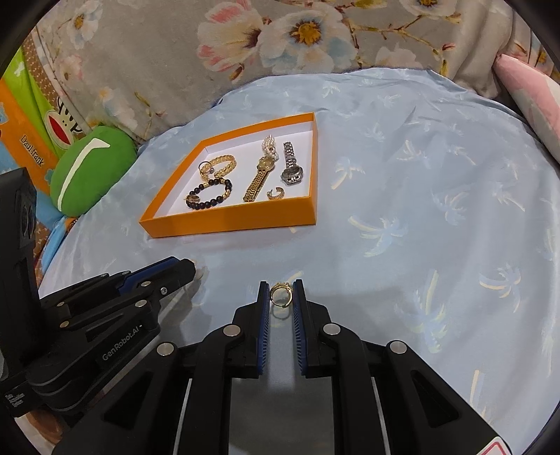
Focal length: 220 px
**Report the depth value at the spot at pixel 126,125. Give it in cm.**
50.1 centimeters.

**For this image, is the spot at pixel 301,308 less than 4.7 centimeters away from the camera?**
No.

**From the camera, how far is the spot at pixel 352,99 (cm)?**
32.9 centimeters.

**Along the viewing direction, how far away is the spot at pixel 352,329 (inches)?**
4.7 inches.

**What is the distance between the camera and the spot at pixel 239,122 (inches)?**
15.6 inches.

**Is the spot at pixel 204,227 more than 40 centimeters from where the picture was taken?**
No.

